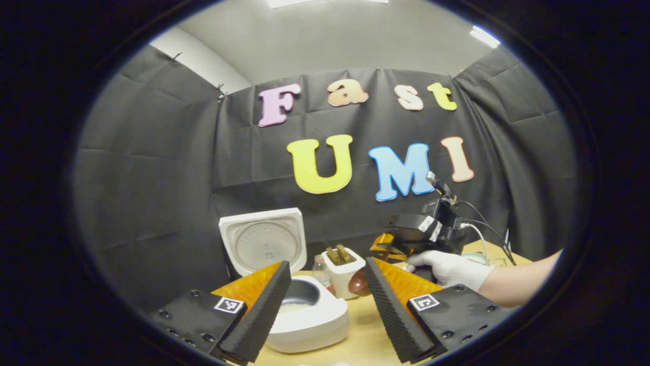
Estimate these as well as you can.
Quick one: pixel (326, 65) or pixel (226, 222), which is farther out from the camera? pixel (326, 65)
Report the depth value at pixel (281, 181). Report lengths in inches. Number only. 37.5
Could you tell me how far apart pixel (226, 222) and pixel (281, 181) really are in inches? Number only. 22.0
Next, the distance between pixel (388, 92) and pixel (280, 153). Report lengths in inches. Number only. 34.6
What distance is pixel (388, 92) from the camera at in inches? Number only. 38.0
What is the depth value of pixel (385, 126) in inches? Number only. 37.2
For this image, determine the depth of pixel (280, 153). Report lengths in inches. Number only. 38.3
